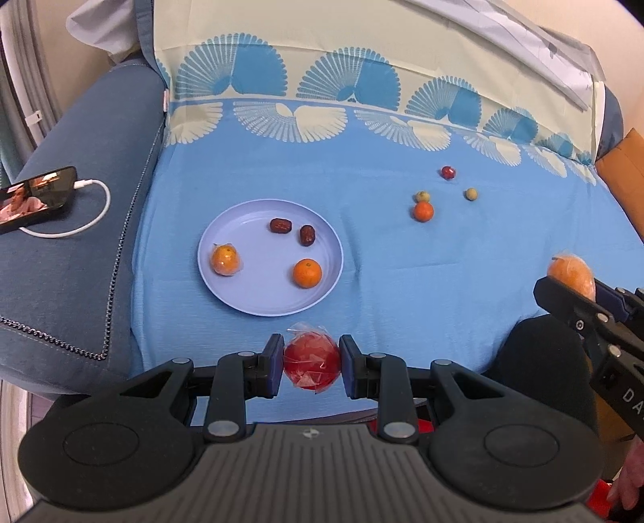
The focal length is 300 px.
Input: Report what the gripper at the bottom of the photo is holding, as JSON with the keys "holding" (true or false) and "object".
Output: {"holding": true, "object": "red round fruit in clear wrapping"}
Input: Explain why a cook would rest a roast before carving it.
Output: Resting lets the juices settle back into the meat, so less is lost when it is cut.
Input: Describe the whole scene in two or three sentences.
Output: A blue and cream cloth with a fan-shaped pattern covers a sofa seat, and a plate with small fruits sits on it next to a few loose round fruits. A black gripper in the foreground holds a wrapped red fruit, while another gripper at the right holds a wrapped orange one. A phone with a white cable rests on the sofa arm at the left.
Input: Determine the physical width of the lilac plate @ (209, 277). (in m) Format: JSON
Output: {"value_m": 0.204}
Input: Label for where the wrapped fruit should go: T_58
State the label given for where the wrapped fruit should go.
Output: T_58
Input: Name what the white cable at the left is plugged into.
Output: A phone
